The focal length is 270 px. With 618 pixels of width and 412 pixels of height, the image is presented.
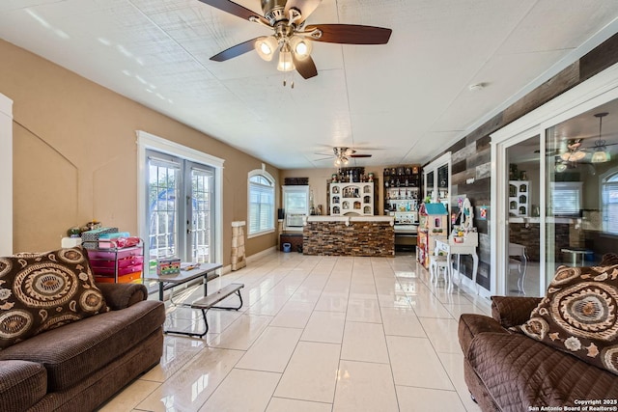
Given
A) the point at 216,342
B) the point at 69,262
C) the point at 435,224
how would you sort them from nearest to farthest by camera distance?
the point at 69,262, the point at 216,342, the point at 435,224

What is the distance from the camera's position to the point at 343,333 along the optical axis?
277 cm

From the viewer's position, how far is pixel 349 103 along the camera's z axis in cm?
334

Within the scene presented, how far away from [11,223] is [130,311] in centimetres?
115

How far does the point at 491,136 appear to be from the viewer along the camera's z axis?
3.60 meters

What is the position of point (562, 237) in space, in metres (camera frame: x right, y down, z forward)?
(2.40, 0.30, 2.52)

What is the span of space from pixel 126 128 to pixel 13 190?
131cm

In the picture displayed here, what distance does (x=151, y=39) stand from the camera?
6.77 feet

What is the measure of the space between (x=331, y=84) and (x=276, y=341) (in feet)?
8.75

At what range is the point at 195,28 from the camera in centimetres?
194

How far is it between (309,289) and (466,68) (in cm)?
348

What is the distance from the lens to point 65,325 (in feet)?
5.88

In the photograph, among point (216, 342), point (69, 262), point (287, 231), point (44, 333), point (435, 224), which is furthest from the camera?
point (287, 231)

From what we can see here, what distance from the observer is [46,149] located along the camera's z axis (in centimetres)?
233

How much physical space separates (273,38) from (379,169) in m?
6.90

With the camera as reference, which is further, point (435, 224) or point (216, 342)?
point (435, 224)

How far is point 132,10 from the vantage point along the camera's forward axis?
1.77 metres

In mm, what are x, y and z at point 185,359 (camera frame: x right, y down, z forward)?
(-1067, 1331, 2311)

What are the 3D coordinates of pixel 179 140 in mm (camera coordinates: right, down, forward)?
(-1955, -988, 4012)

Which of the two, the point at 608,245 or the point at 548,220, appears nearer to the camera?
the point at 608,245

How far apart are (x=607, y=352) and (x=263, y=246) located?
264 inches

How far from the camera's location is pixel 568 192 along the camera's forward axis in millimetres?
2447

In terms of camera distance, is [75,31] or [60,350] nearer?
[60,350]
